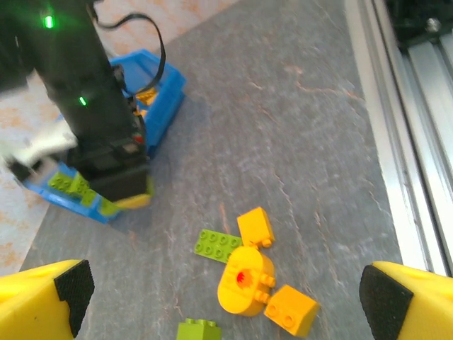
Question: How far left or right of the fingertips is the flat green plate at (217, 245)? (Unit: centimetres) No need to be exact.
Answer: 1 centimetre left

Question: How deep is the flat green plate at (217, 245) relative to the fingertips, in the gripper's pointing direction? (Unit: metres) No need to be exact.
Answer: 0.19 metres

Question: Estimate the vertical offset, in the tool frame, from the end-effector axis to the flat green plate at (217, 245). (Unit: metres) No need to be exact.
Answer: 0.15 metres down

